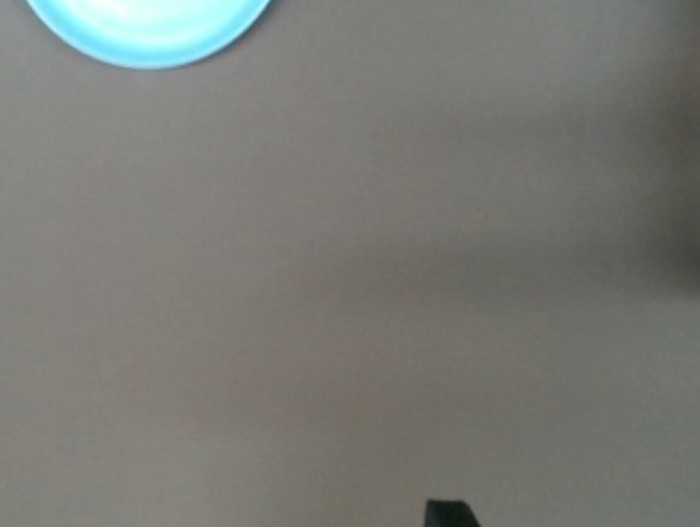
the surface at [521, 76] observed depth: 57 cm
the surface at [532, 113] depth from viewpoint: 57 cm
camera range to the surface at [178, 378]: 60 cm
